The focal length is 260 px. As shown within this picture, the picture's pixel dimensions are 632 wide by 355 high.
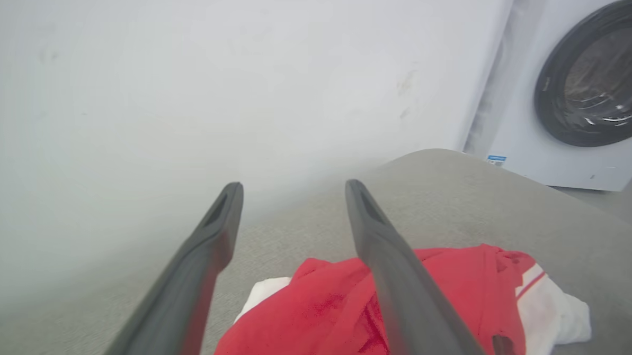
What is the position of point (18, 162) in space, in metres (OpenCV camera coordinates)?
(-0.396, -0.019, 0.310)

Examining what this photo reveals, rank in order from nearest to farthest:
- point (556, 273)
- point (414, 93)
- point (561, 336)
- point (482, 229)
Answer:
point (561, 336) → point (556, 273) → point (482, 229) → point (414, 93)

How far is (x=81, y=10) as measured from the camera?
0.923ft

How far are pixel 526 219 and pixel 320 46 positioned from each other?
0.457 m

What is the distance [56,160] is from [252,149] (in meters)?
0.290

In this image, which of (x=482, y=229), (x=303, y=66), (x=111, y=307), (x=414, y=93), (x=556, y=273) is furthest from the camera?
(x=414, y=93)

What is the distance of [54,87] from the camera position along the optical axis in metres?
0.300

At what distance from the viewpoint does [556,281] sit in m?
0.317

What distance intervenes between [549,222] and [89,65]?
2.325ft

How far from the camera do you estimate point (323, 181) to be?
0.637 metres

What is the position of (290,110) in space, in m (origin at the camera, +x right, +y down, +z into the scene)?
(-0.050, -0.131, 0.501)

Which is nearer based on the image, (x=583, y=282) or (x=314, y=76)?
(x=583, y=282)

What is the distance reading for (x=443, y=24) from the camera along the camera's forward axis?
0.625m

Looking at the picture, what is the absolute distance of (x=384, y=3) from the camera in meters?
0.508

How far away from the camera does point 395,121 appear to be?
685 mm

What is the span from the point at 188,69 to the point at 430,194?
0.455 metres

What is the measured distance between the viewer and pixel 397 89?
0.637 m

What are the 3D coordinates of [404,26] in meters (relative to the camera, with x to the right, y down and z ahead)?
(0.196, -0.334, 0.564)

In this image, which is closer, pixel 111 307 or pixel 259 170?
pixel 111 307

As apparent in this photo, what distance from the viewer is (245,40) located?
1.313ft

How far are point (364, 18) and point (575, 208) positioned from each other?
51.9 cm

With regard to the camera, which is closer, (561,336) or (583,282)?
(561,336)

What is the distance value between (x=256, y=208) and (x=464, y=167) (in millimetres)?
463
